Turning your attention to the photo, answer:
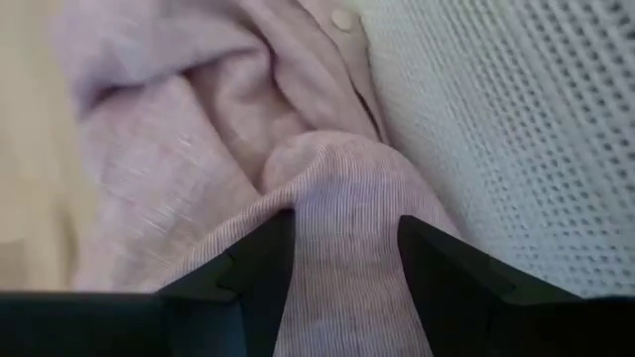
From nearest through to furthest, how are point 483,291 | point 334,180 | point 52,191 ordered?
point 483,291 → point 334,180 → point 52,191

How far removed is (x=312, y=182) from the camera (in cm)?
10.7

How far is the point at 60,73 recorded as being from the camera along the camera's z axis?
224 mm

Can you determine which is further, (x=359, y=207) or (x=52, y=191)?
(x=52, y=191)

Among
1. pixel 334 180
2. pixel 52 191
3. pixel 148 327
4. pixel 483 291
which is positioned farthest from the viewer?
pixel 52 191

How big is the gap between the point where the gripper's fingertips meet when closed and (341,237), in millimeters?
4

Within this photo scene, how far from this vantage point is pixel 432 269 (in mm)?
81

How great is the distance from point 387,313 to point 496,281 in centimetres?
5.5

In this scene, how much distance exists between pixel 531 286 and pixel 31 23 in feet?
1.08

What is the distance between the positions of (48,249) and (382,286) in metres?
0.21

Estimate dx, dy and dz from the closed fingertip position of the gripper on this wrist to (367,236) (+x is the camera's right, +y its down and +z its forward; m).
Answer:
(0.007, 0.001, 0.004)

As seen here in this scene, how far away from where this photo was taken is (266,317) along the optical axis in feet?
0.24

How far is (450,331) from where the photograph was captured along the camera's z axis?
72 millimetres

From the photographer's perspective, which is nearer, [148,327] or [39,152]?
[148,327]

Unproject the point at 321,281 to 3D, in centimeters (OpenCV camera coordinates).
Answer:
(0.2, 3.5, 11.2)

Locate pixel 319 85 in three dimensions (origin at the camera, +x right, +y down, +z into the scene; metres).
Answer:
(0.002, -0.045, 0.154)

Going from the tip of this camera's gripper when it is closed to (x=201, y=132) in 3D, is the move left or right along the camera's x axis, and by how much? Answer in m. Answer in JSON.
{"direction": "left", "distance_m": 0.059}

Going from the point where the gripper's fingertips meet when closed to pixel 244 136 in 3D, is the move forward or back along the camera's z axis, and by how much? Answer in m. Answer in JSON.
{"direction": "forward", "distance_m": 0.040}

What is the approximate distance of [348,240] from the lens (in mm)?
113

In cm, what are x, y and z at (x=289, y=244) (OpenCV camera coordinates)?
(-0.8, 1.8, 9.2)

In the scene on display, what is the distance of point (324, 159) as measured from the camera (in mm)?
109

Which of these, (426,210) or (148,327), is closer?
(148,327)

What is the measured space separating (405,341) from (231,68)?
0.14 m

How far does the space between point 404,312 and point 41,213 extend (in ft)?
0.74

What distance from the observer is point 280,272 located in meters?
0.08

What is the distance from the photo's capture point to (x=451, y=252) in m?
0.07

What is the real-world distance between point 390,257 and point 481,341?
0.05 meters
